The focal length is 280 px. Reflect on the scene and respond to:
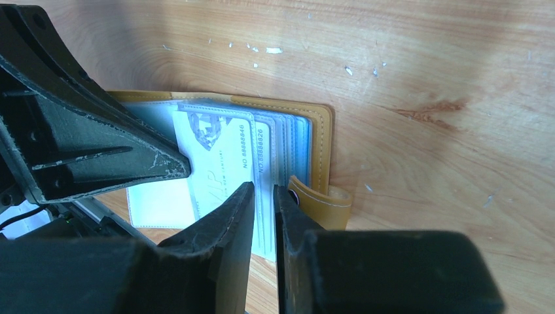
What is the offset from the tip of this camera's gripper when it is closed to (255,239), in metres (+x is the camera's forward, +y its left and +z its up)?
(0.025, 0.006, -0.034)

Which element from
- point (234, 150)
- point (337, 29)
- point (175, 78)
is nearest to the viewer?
point (337, 29)

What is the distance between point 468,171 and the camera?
0.350ft

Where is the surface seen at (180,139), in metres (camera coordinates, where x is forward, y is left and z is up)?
(0.169, 0.057, 0.010)

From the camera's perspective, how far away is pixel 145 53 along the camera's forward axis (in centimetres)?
18.6

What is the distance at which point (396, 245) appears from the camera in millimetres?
33

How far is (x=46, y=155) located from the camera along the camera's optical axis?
0.155 meters

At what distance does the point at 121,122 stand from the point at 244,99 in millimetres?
70

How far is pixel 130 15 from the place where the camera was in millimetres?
180

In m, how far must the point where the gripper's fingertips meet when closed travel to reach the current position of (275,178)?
0.009

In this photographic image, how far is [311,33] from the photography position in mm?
121

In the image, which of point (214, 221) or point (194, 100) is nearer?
point (214, 221)

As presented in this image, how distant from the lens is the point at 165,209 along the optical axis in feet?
0.634

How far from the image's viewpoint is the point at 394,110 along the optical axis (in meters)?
0.114

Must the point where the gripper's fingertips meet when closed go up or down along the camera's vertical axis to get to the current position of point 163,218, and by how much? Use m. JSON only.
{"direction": "down", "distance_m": 0.027}

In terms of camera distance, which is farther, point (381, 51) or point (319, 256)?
point (381, 51)

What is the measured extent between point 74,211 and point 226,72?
1.140 feet

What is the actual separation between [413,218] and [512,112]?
0.184 ft

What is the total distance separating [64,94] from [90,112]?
14 mm

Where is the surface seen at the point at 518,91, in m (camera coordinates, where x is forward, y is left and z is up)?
(0.091, -0.079, 0.021)

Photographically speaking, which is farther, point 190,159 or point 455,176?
point 190,159

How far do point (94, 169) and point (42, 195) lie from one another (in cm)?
2.8

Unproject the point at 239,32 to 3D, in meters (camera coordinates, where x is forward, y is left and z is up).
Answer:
(0.140, 0.017, 0.062)

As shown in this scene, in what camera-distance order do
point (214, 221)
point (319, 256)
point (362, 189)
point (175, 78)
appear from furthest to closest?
1. point (175, 78)
2. point (362, 189)
3. point (214, 221)
4. point (319, 256)

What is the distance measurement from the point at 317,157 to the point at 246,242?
0.052 metres

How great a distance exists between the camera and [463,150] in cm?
10.5

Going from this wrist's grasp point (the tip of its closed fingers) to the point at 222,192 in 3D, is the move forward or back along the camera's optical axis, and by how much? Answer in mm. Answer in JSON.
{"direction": "forward", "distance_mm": 24}
